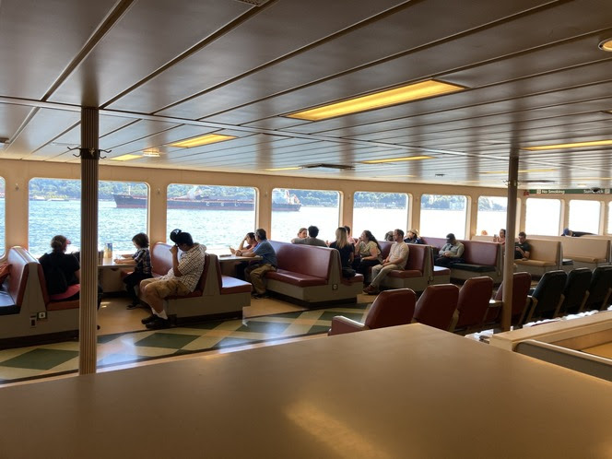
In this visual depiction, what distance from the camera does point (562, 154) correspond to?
611 cm

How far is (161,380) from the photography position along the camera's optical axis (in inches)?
42.2

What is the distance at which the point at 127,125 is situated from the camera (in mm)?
4551

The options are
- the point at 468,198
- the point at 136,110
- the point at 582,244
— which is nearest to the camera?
the point at 136,110

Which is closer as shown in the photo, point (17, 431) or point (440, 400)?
point (17, 431)

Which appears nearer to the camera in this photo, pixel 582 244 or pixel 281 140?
pixel 281 140

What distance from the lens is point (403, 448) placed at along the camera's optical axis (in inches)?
31.8

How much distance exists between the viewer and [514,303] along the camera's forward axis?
19.3 ft

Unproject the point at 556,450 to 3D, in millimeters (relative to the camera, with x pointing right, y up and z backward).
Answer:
(422, -372, -819)

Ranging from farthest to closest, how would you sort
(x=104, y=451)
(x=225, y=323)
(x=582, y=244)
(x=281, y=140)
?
(x=582, y=244) > (x=225, y=323) > (x=281, y=140) > (x=104, y=451)

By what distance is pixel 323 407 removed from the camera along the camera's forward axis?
95cm

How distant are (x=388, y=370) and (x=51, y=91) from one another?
2994 millimetres

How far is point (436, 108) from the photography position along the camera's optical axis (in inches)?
136

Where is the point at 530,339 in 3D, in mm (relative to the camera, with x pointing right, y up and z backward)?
(999, -490, -2162)

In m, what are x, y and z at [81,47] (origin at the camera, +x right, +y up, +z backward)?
(-1.02, 0.83, -2.21)

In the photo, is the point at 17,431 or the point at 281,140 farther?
the point at 281,140

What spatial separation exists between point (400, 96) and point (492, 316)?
11.5 ft

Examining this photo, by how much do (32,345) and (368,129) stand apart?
4.47 meters

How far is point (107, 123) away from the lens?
4.49m

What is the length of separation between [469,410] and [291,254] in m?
8.11

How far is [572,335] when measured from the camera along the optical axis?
97.6 inches

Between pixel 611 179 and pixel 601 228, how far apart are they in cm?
772

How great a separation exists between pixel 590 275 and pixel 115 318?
6514 millimetres
